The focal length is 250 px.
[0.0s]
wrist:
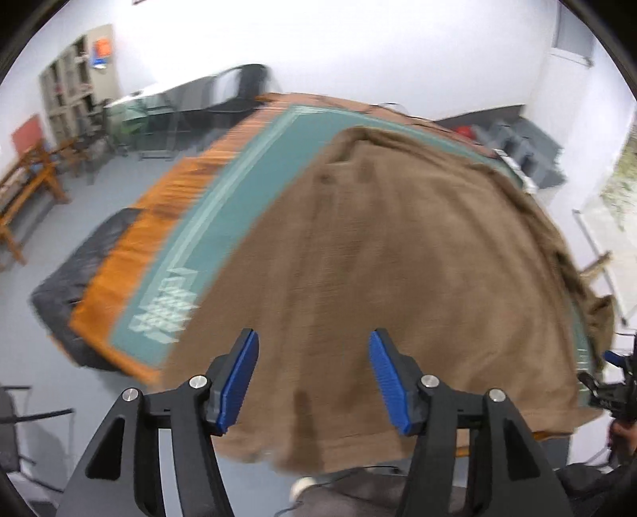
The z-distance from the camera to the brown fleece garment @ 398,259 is 0.268 meters.
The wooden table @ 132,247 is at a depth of 0.266 meters.
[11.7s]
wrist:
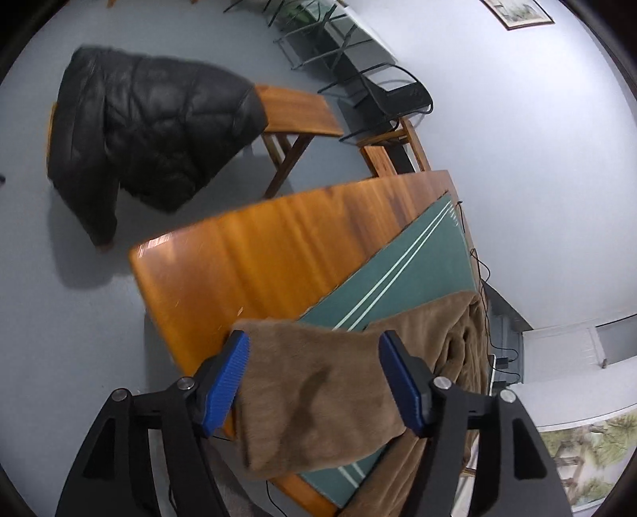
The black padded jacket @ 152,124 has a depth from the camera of 0.316 meters.
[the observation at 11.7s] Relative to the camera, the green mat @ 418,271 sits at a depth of 0.318 meters.
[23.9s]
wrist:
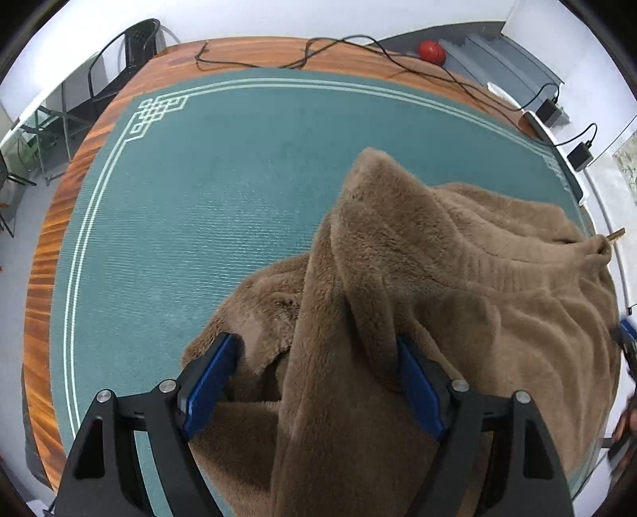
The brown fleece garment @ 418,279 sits 0.113 meters from the camera.
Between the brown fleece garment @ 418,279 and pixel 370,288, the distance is 0.032 meters.
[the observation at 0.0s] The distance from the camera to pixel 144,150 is 1.795 meters.
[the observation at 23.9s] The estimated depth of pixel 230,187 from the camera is 0.162 meters.
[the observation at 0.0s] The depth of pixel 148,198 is 0.732 meters.
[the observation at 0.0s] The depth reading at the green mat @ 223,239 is 0.280 meters.
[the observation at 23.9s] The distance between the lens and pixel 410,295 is 0.111 meters.
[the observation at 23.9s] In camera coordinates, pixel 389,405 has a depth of 0.102 meters.
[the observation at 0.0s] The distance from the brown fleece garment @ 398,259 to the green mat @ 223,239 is 0.208 meters.
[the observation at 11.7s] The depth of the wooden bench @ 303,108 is 0.712 meters.
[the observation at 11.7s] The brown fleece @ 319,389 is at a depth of 0.159 meters.
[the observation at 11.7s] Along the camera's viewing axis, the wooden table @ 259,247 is 0.169 meters out.
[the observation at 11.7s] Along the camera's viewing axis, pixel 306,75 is 1.539 meters out.
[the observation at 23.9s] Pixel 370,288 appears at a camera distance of 0.099 meters.
